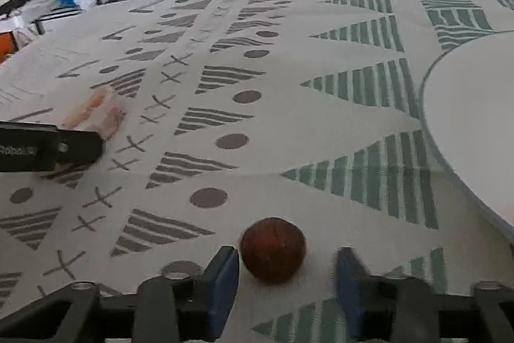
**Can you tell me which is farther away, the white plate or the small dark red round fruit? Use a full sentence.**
Comparing the white plate with the small dark red round fruit, the object at greater depth is the white plate.

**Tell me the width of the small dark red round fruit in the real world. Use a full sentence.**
In reality, the small dark red round fruit is 2.6 centimeters wide.

